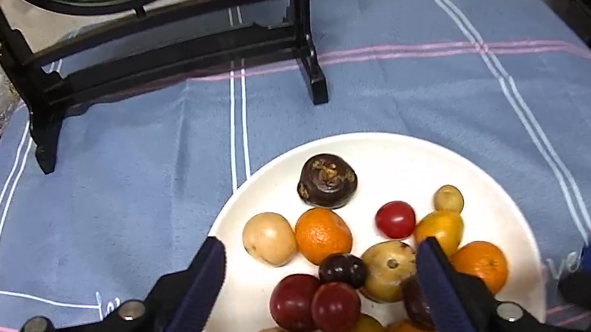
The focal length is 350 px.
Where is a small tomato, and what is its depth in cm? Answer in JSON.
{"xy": [395, 218], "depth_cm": 25.7}
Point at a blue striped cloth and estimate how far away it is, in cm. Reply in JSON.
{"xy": [463, 89], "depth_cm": 36.9}
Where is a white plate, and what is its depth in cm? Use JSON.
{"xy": [498, 187], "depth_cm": 26.4}
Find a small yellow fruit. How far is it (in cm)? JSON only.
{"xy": [448, 198], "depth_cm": 27.1}
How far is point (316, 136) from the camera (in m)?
0.353
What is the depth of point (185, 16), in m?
0.331
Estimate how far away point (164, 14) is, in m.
0.322
